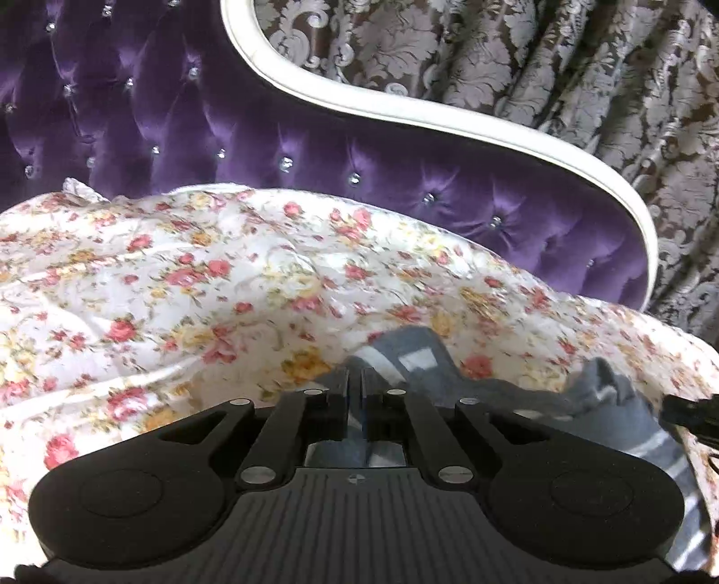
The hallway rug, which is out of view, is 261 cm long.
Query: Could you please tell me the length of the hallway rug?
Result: 261 cm
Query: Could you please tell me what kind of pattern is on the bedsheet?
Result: The bedsheet has a floral pattern with red, pink and yellow flowers on a pale background.
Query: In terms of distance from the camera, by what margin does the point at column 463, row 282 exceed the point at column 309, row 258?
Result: That's about 50mm.
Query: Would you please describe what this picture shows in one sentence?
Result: A black gripper is in front of a gray striped garment lying on a flower-print sheet, with a tufted purple headboard and a patterned curtain behind.
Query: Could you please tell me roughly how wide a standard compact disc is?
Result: A standard compact disc is about 12 centimetres across.
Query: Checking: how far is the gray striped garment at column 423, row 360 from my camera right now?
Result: About 222mm.
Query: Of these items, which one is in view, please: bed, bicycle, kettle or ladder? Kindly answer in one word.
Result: Bed
